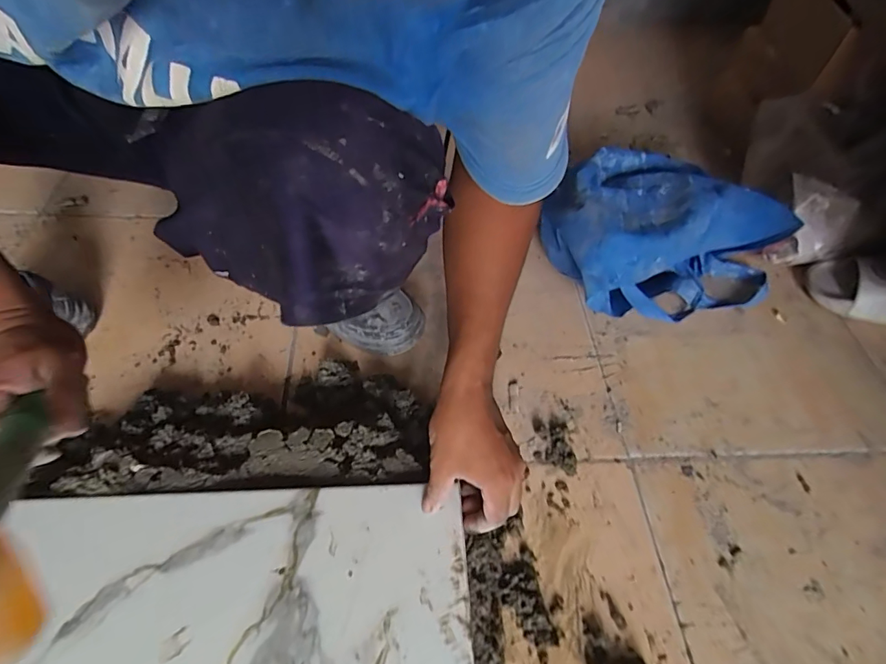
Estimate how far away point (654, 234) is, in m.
0.592
